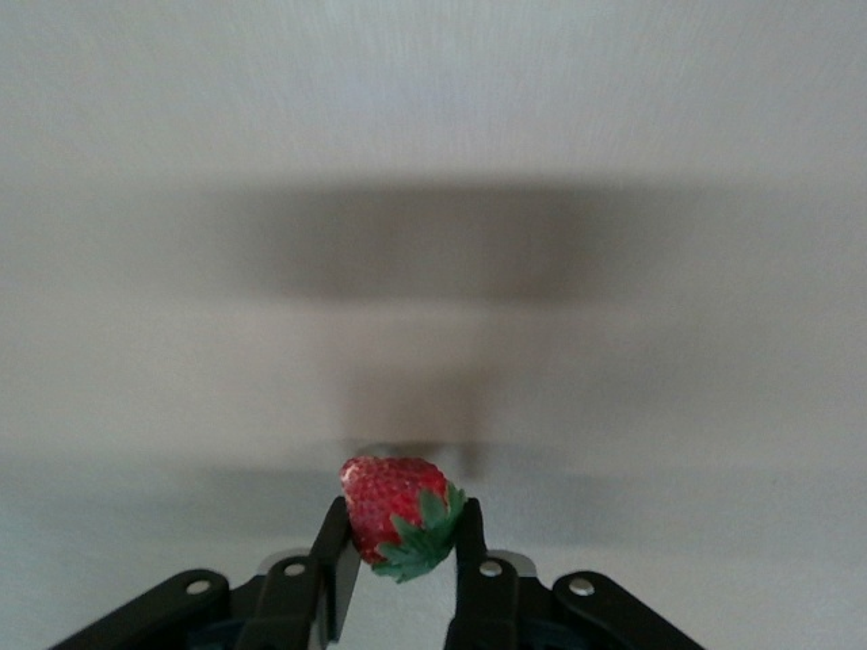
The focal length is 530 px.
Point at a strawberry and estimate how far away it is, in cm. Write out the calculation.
Location: (404, 508)
Edge pixels: (396, 458), (421, 575)
Apparent size = √((421 − 396)² + (575 − 458)²) = 120 px
Physical size ≈ 3.1 cm
Depth = focal length × physical size ÷ apparent size = 530 × 3.1 ÷ 120 = 13.7 cm
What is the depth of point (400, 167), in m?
0.121
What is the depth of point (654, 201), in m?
0.122
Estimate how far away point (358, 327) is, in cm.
13.8
